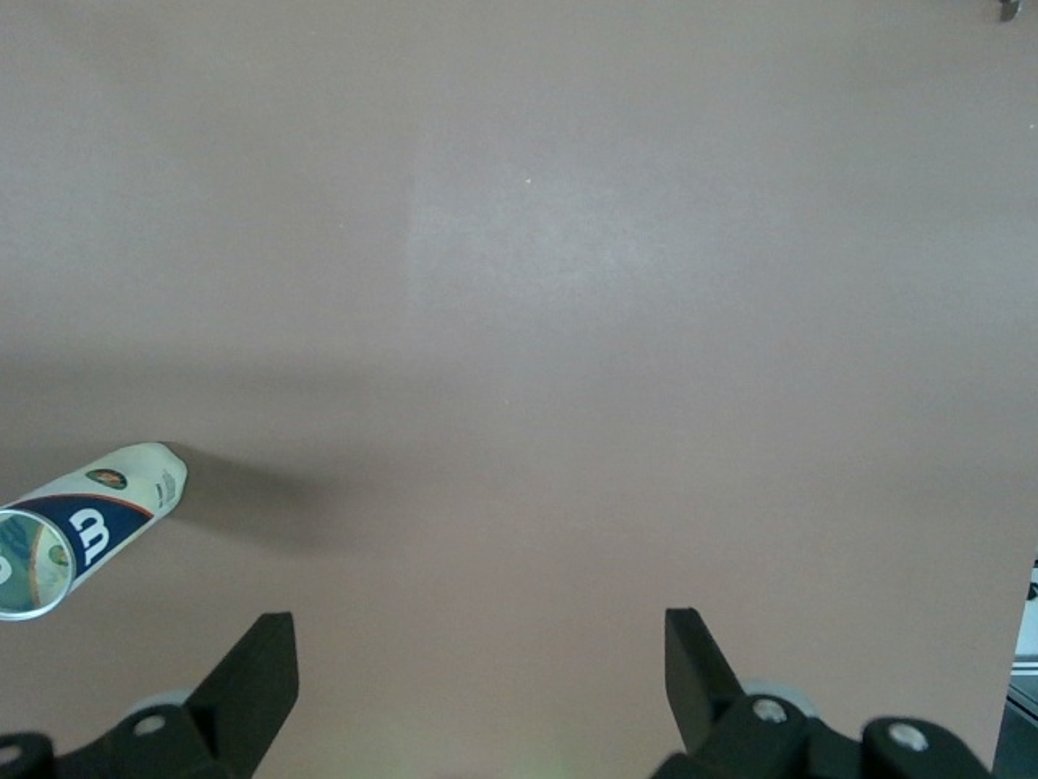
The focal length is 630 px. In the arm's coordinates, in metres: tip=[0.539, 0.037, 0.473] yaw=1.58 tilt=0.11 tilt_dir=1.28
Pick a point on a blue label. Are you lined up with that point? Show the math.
Blue label: at (94, 523)
Going straight down, the gripper lands at: (459, 383)
Gap right in the picture ≈ -0.279 m
Gap up in the picture ≈ -0.080 m
Picture right, in the arm's axes = (cos(yaw), sin(yaw)) = (cos(1.58), sin(1.58)) = (-0.009, 1.000)
Picture up, in the arm's axes = (-sin(yaw), cos(yaw)) = (-1.000, -0.009)
Move = gap right × picture right + gap up × picture up = -0.279 × (-0.009, 1.000) + (-0.080) × (-1.000, -0.009) = (0.083, -0.278) m
New position = tip + move = (0.539, 0.037) + (0.083, -0.278) = (0.622, -0.241) m
Distance to move = √(0.083² + (-0.278)²) = 0.290 m
Lined up (within 0.02 m)? 0.290 ≥ 0.02, so no
